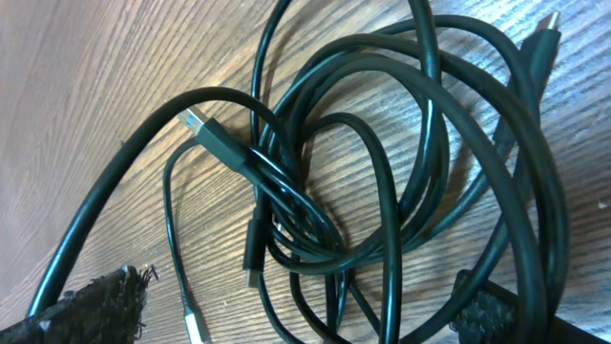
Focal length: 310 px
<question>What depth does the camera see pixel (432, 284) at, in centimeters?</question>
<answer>12.6 centimeters.</answer>
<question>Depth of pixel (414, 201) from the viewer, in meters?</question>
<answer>0.098 meters.</answer>
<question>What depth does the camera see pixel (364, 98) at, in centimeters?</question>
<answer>13.7 centimeters.</answer>
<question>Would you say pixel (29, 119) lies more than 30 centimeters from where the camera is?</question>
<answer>Yep.</answer>
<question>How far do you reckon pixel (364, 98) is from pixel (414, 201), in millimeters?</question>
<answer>57 millimeters.</answer>
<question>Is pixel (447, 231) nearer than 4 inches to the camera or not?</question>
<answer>Nope.</answer>
